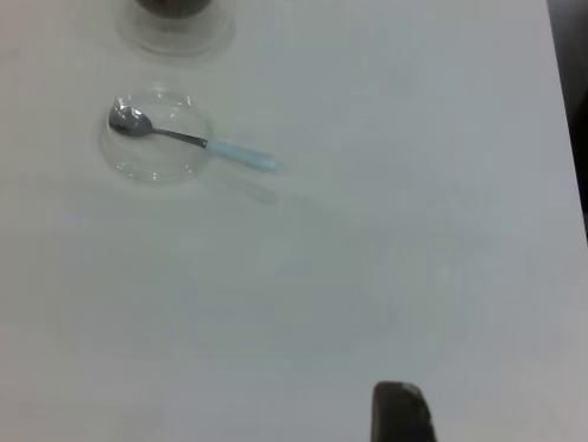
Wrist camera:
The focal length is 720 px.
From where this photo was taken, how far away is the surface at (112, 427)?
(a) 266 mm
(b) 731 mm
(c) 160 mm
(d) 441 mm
(d) 441 mm
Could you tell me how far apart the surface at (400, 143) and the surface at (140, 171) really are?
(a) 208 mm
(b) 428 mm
(a) 208 mm
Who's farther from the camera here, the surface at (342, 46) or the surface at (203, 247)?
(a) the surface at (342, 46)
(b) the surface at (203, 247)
(a) the surface at (342, 46)
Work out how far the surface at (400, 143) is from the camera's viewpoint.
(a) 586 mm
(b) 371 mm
(a) 586 mm
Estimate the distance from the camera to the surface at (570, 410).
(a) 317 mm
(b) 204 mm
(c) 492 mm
(c) 492 mm
